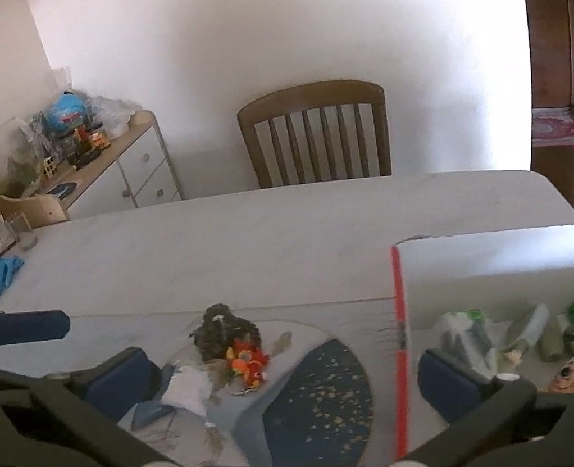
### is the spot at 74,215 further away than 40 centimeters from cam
Yes.

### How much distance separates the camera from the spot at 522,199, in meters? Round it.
Roughly 0.55 meters.

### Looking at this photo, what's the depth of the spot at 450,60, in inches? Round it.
Close to 46 inches.

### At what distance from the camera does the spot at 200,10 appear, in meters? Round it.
The spot at 200,10 sits about 1.16 meters away.

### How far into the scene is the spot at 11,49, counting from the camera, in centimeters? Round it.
108 centimeters from the camera.

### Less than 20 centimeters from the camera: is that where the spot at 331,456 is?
No.

